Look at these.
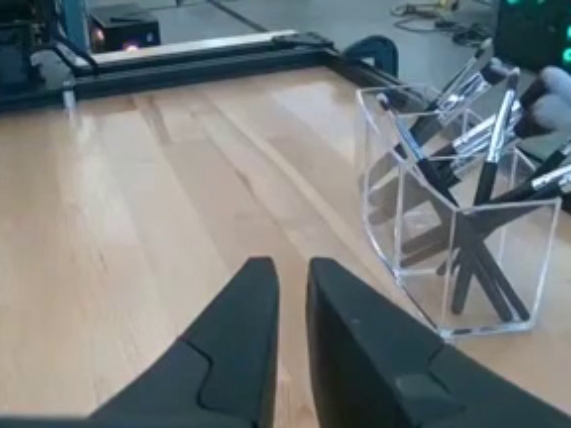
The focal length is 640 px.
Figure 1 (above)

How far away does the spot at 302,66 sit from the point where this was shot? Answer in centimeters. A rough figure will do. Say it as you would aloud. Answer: seventy-seven centimetres
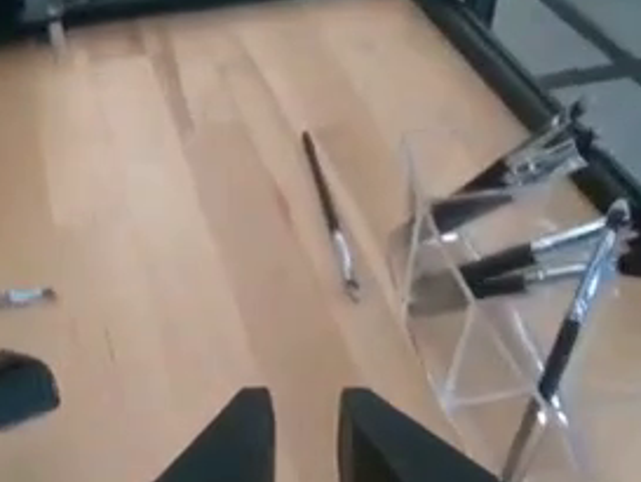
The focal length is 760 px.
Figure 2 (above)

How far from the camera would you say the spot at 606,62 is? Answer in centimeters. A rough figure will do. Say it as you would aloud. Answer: two hundred twenty-seven centimetres
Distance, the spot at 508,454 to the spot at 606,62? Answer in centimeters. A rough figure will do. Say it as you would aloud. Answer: two hundred thirteen centimetres
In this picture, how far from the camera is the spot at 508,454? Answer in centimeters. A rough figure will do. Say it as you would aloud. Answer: thirty-five centimetres
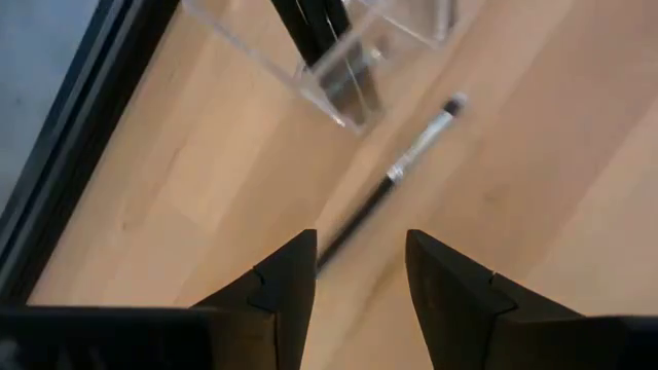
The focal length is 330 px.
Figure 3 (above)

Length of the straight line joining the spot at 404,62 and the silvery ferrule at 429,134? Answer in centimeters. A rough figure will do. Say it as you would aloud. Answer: four centimetres
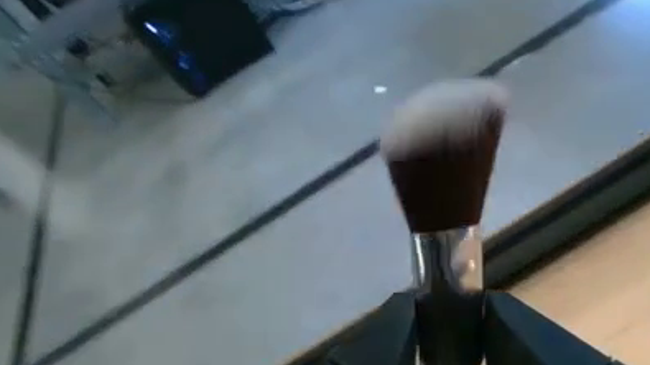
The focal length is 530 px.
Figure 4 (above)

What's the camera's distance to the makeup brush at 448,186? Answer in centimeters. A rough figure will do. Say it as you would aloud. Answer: nine centimetres
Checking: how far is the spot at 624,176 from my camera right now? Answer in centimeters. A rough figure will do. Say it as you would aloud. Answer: twenty-four centimetres
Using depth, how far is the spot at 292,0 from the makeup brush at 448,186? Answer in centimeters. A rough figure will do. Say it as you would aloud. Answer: two hundred ninety-four centimetres
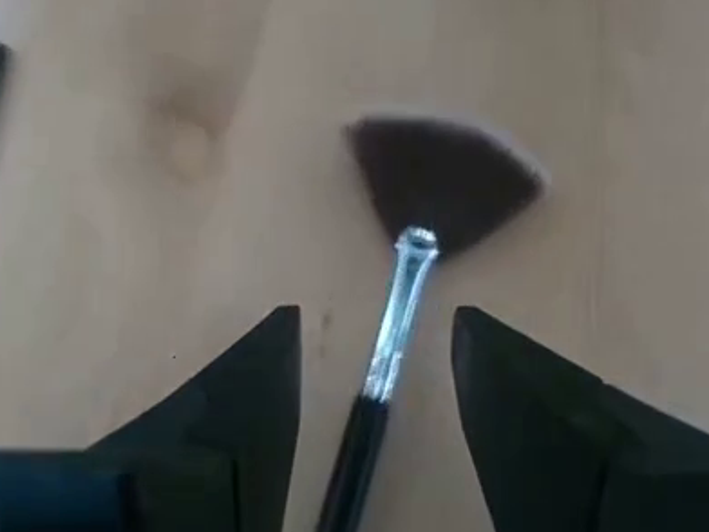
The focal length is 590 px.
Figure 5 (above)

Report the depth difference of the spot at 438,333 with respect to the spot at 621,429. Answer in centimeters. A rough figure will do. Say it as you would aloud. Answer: seven centimetres
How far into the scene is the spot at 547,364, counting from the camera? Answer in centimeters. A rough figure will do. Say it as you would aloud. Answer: eight centimetres
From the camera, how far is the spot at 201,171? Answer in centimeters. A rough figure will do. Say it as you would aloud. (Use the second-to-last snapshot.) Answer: two hundred twenty centimetres
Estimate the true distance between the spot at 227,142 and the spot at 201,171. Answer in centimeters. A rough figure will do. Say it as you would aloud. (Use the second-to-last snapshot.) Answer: seventeen centimetres
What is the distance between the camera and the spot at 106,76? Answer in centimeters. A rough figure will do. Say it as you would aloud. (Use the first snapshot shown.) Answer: seventy centimetres
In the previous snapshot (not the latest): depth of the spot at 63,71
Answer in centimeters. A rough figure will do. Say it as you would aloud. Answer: two hundred eighty-five centimetres
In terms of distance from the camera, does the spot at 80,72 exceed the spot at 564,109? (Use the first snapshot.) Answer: yes
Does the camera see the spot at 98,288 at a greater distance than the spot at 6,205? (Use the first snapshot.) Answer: no
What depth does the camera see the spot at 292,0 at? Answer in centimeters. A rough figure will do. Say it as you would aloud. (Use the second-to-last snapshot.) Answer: two hundred eighty-seven centimetres
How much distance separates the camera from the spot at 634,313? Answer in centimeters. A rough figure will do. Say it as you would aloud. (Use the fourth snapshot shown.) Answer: twenty-one centimetres
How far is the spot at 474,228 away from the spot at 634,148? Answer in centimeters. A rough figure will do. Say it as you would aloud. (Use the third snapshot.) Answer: seven centimetres
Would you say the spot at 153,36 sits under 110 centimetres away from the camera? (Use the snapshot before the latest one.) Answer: no
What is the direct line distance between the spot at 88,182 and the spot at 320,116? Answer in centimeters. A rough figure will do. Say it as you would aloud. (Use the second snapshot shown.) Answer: seventeen centimetres
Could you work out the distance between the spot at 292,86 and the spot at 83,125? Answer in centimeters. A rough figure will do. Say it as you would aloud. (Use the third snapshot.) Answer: thirteen centimetres
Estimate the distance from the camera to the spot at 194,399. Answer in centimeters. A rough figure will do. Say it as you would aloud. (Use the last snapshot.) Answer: seven centimetres
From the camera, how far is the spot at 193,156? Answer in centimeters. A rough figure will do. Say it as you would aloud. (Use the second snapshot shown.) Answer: fifty-one centimetres
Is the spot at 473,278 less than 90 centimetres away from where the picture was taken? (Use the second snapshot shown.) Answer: yes
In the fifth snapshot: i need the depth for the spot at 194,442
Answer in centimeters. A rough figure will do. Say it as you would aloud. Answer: six centimetres
